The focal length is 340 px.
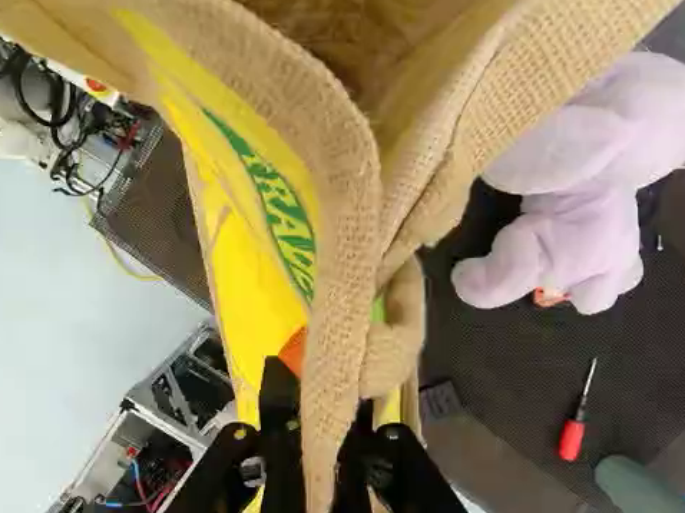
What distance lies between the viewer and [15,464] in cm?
113.3

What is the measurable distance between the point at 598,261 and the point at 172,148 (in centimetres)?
53.6

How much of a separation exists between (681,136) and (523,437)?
0.47 m

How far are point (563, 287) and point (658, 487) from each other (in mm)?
366

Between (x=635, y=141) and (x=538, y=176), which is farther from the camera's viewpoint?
(x=538, y=176)

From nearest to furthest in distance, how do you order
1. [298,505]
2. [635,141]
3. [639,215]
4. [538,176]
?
[298,505] → [635,141] → [538,176] → [639,215]

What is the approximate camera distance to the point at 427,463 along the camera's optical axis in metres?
0.11

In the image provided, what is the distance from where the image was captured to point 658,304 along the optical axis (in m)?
0.56

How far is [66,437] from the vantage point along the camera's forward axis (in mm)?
1139

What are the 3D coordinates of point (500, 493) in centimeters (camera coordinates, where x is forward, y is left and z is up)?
(57.7, -27.2, -40.9)

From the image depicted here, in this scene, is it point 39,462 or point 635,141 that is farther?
point 39,462

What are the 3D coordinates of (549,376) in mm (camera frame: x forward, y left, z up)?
(555, -325, -191)

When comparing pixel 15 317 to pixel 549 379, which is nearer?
pixel 549 379

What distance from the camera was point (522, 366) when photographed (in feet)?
1.80

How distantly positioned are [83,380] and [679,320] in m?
1.60

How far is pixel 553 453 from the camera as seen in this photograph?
22.60 inches

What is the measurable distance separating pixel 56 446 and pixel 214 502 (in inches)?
63.31

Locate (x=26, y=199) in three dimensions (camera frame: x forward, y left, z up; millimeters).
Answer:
(1048, 1027, 185)

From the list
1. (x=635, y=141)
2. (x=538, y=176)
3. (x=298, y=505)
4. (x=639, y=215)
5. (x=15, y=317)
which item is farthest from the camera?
(x=15, y=317)

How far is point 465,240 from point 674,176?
0.31 meters

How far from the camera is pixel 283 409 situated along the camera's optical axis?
12.1cm

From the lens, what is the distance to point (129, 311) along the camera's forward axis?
3.659 feet

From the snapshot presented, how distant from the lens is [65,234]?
1070 mm
